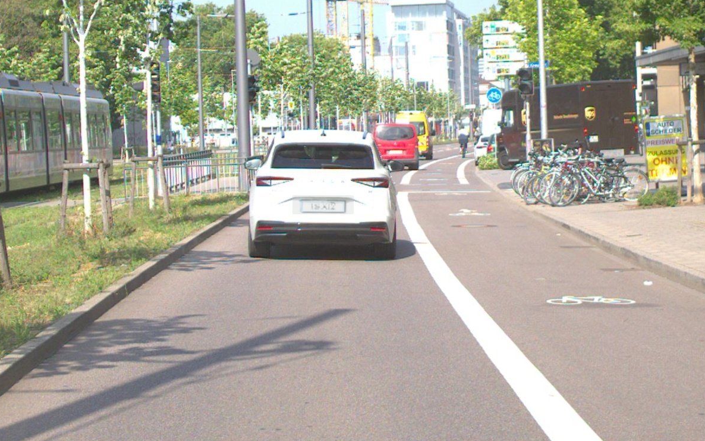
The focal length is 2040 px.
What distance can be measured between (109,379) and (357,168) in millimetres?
11550

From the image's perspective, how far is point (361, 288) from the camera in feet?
67.0

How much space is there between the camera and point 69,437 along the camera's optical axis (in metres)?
10.4

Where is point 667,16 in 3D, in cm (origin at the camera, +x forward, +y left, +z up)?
(3608, -558, 359)

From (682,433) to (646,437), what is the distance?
277mm

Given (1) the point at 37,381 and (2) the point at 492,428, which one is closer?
(2) the point at 492,428

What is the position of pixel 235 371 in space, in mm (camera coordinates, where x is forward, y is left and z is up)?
(13219, 758, -966)

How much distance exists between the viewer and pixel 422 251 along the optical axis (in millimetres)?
27168

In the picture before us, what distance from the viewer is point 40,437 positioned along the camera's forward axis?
1039 cm

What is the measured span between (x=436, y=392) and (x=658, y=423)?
1752 millimetres

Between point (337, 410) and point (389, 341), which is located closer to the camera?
point (337, 410)

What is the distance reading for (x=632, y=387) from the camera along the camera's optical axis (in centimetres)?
1254

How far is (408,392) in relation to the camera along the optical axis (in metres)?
12.2

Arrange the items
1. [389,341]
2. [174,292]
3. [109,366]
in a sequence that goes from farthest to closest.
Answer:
1. [174,292]
2. [389,341]
3. [109,366]

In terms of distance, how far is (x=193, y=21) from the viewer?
39.2 meters

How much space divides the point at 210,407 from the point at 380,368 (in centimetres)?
220

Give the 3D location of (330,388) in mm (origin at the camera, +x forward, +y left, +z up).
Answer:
(12366, 131, -1012)

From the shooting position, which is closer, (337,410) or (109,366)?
(337,410)

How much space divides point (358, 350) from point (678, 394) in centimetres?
316

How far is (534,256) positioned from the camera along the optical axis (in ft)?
85.8

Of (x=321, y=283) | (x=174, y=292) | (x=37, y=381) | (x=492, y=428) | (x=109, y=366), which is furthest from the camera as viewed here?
(x=321, y=283)

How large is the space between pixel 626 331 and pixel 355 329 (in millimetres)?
2144

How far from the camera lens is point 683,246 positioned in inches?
1007
